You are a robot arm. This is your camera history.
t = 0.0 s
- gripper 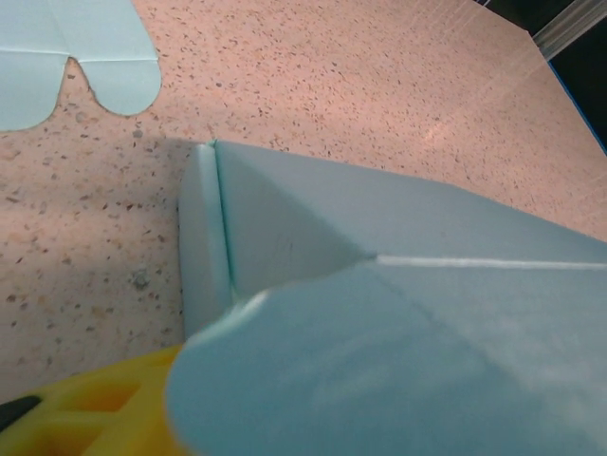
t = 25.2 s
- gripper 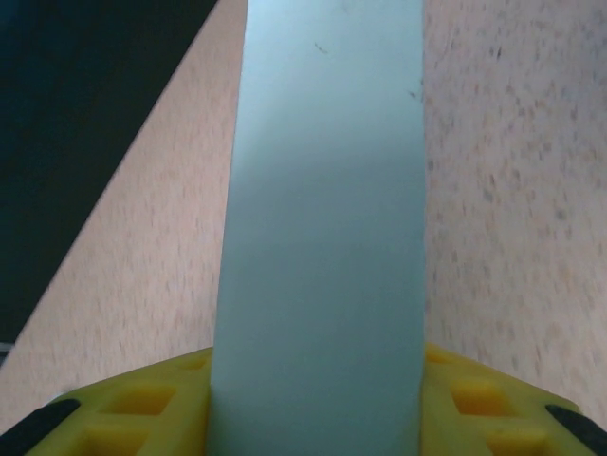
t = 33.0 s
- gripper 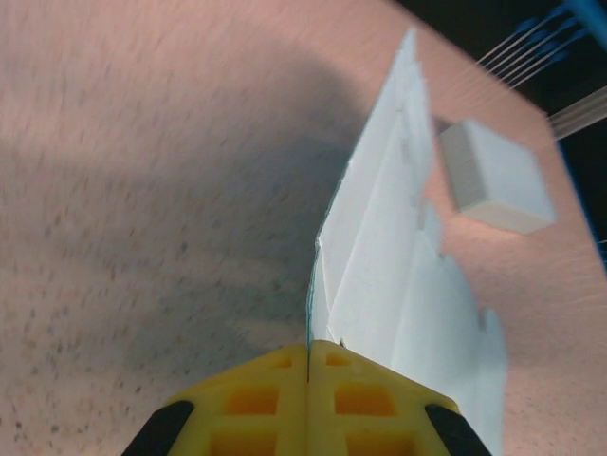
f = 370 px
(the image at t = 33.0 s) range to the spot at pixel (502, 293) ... 40.3 centimeters
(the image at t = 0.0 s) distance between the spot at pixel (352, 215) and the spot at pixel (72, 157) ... 12.8 centimeters
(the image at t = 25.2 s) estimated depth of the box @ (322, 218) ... 7.7 centimeters
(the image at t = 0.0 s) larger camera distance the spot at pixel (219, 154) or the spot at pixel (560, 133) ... the spot at pixel (560, 133)
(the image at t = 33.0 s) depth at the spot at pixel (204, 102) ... 26.3 centimeters
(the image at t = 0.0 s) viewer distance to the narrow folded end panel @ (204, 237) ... 12.2 centimeters
